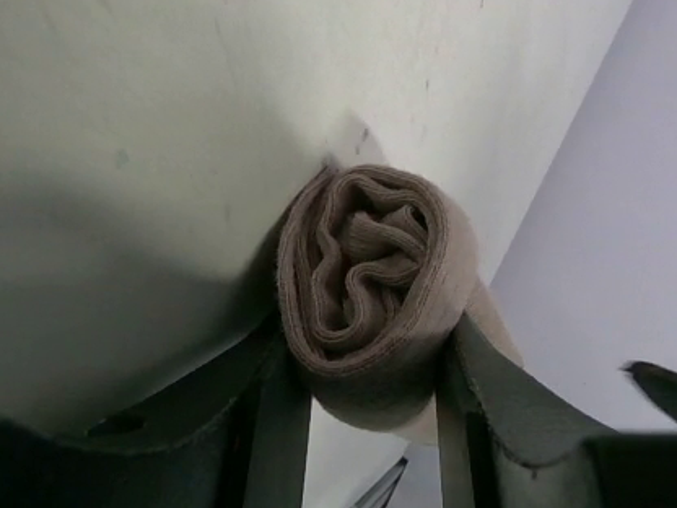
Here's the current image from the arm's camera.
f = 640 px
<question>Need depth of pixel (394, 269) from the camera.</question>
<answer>4.7 inches</answer>
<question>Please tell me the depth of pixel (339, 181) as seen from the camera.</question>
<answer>5.0 inches</answer>
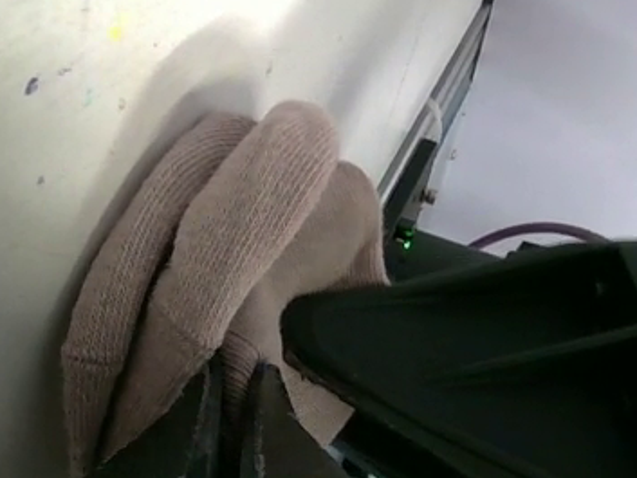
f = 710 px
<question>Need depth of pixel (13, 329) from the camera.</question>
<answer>3.8 inches</answer>
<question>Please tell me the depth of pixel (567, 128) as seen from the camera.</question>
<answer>24.5 inches</answer>
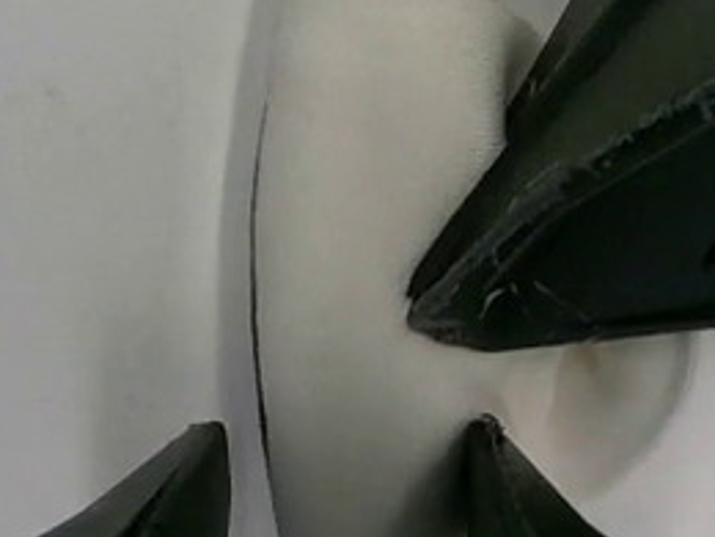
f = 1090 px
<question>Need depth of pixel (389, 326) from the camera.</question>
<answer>5.4 inches</answer>
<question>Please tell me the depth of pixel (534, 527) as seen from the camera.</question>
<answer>4.1 inches</answer>
